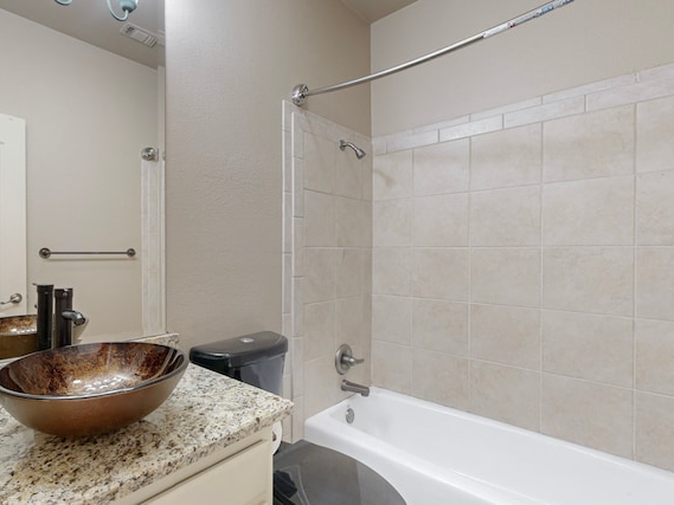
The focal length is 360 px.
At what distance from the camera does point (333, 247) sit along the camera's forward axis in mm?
1898

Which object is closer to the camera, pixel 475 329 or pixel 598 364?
pixel 598 364

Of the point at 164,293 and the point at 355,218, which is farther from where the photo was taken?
the point at 355,218

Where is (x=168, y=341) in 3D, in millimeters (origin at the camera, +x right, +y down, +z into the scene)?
(-580, 307, 1275)

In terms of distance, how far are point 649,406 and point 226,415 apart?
155 cm

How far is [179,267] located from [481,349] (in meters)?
1.40

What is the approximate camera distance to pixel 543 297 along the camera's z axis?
5.18ft

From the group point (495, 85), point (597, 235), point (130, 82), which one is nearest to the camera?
point (130, 82)

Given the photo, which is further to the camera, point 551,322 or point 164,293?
point 551,322

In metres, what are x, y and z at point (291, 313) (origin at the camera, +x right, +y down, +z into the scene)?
(-0.21, 0.29, 1.70)

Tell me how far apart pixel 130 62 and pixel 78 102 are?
0.23 metres

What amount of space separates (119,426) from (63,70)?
3.26 feet

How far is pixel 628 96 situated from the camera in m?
1.38

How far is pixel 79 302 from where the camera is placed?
1.10 metres

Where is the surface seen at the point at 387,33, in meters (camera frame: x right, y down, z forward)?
(0.30, -1.27, 2.10)

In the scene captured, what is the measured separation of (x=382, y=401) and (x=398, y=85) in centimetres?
179

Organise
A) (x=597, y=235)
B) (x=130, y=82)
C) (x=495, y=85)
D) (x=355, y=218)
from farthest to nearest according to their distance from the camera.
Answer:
(x=355, y=218)
(x=495, y=85)
(x=597, y=235)
(x=130, y=82)

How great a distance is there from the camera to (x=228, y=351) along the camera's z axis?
129 centimetres

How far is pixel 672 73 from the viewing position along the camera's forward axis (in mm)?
1300

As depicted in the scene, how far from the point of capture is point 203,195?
54.1 inches

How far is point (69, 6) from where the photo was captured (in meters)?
1.07

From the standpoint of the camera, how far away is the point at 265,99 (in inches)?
62.2

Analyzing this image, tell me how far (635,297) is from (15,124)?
210 cm
